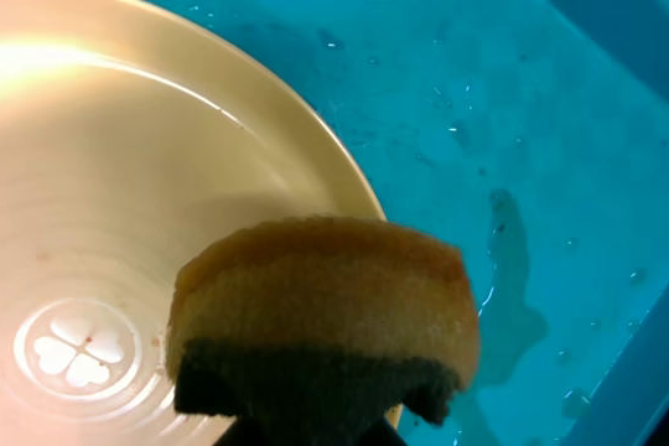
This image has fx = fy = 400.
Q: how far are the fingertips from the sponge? 2.8 cm
